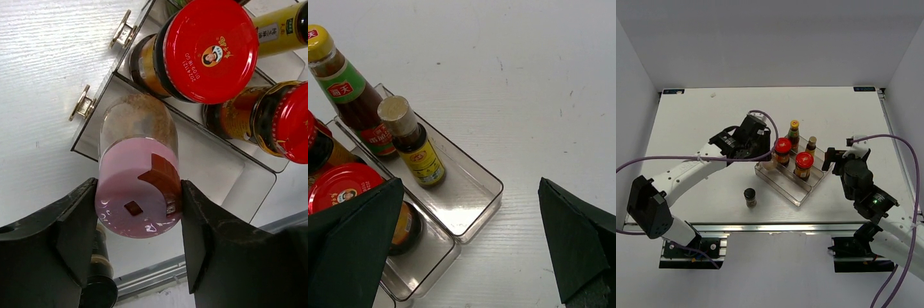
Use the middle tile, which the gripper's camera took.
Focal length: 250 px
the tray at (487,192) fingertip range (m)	0.20
